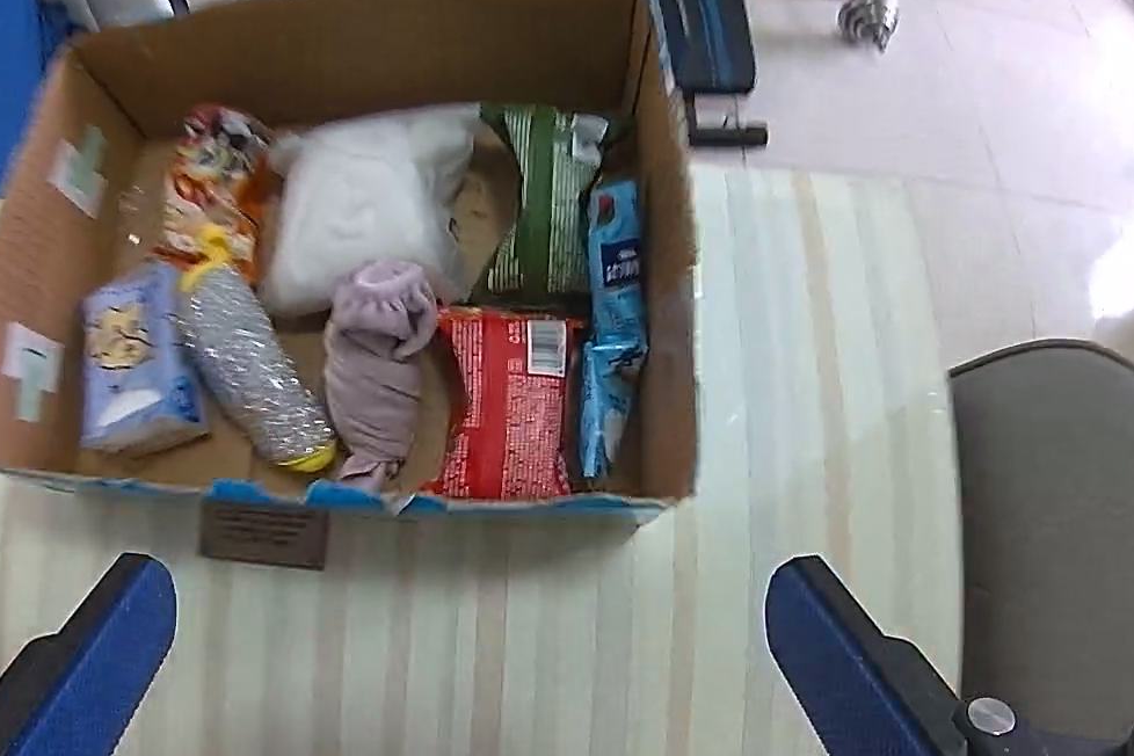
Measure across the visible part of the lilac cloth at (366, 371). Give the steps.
Physical span ≈ 4.5 cm
Edges: (324, 363), (422, 383)
Span in pixels = √((422 - 324)² + (383 - 363)²) = 100 px
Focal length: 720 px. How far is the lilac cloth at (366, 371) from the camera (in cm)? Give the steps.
Distance from the camera = focal length × physical span / span in pixels = 720 × 4.5 / 100 = 32.4 cm
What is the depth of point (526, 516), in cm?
34.7
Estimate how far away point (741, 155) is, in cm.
118.5
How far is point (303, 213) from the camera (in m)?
0.349
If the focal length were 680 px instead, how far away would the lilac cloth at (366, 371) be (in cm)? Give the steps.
Distance from the camera = focal length × physical span / span in pixels = 680 × 4.5 / 100 = 30.6 cm
